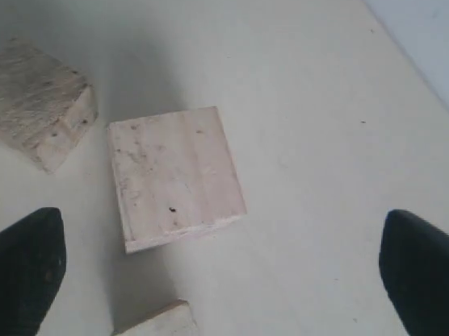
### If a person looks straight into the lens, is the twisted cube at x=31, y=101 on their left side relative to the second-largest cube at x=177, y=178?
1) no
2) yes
1

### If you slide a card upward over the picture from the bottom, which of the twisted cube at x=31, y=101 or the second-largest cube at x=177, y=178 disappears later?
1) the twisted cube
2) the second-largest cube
1

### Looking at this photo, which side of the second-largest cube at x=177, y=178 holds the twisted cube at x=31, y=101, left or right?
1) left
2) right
1

